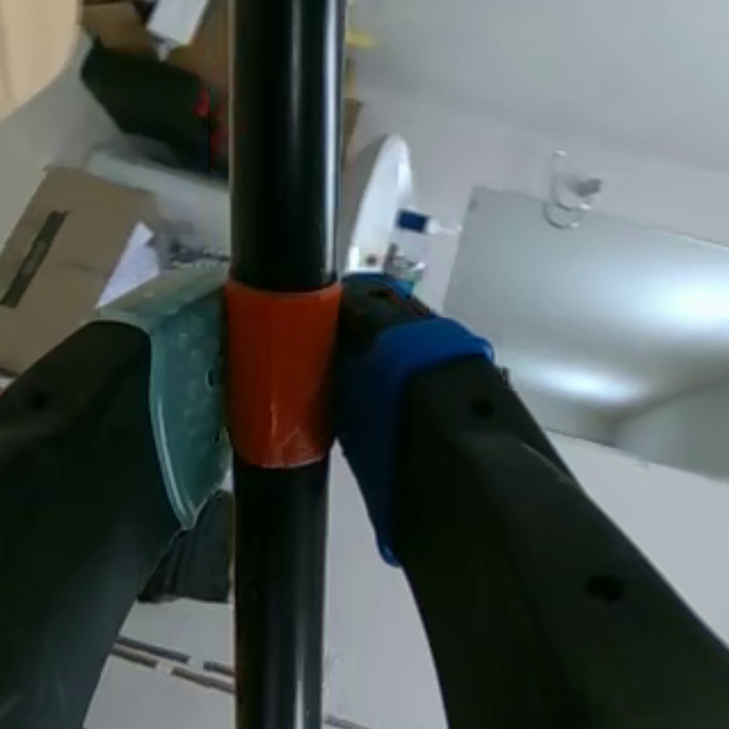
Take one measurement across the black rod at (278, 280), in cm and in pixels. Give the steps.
Physical span ≈ 1.3 cm
Opposite edges: (229, 280), (337, 281)
Span in pixels = √((337 − 229)² + (281 − 280)²) = 108 px
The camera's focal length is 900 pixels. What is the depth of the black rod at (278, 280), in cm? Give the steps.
Distance = focal length × physical span / span in pixels = 900 × 1.3 / 108 = 10.8 cm
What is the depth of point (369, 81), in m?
2.498
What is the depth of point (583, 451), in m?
2.309
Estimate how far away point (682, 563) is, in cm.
222.8
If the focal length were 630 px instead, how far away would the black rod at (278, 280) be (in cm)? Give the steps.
Distance = focal length × physical span / span in pixels = 630 × 1.3 / 108 = 7.6 cm
